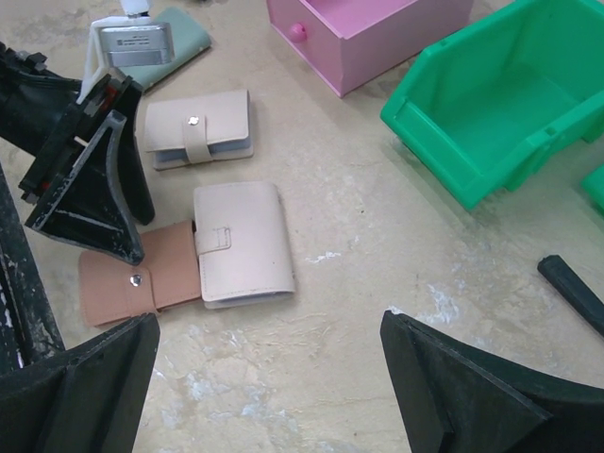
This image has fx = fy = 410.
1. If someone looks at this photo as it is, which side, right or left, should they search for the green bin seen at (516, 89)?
right
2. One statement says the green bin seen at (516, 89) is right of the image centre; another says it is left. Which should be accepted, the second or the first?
the first
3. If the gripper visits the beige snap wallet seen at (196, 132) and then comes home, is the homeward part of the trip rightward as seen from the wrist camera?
yes
